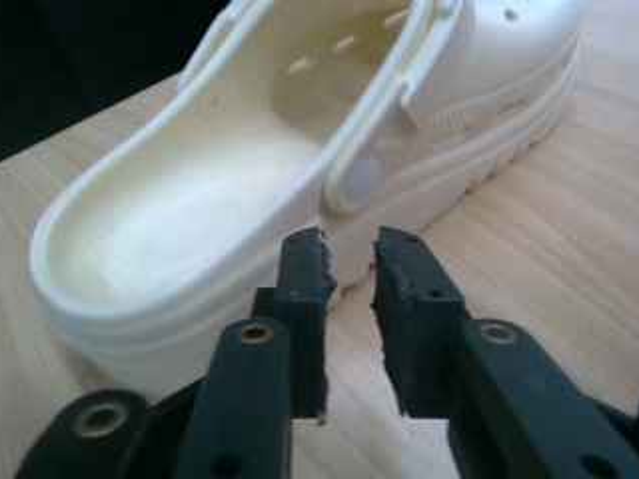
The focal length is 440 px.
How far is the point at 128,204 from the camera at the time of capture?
168 millimetres

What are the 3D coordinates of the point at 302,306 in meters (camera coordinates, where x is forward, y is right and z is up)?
(0.075, -0.003, -0.012)

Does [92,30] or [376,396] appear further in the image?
[92,30]

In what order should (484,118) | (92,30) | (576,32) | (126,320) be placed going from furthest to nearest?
(92,30) > (576,32) > (484,118) > (126,320)

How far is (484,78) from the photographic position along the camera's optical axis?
0.521 feet

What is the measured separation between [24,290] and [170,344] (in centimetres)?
11.0

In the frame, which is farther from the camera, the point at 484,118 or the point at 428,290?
the point at 484,118

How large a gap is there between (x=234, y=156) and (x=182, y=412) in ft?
0.467

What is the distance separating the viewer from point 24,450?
0.144 metres

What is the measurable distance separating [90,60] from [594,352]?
1.021 meters

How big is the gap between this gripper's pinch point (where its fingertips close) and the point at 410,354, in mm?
39

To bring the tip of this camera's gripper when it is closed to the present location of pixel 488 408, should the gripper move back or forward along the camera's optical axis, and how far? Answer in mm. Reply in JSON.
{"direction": "back", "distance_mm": 53}

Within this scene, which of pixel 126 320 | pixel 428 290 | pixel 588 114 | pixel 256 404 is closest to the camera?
pixel 256 404

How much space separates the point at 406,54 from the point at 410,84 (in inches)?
0.42

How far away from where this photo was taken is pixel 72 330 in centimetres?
12.9

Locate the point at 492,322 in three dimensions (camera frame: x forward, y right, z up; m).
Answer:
(0.073, 0.029, -0.014)

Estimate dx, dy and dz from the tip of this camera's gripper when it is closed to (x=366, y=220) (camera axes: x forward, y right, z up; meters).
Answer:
(0.042, 0.010, 0.013)

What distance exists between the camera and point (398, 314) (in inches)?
3.25

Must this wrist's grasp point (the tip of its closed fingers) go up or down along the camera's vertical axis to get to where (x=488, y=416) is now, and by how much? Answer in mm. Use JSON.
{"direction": "down", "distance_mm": 18}

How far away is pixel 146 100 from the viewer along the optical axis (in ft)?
0.903

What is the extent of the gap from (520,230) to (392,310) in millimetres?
117

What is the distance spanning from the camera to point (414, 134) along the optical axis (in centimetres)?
14.8

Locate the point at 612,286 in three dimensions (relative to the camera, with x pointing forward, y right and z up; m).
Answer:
(0.160, 0.107, -0.017)

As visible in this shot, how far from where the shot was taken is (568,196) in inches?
7.44

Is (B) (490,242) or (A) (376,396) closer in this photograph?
(A) (376,396)

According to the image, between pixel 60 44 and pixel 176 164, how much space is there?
874 mm

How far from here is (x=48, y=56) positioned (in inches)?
32.91
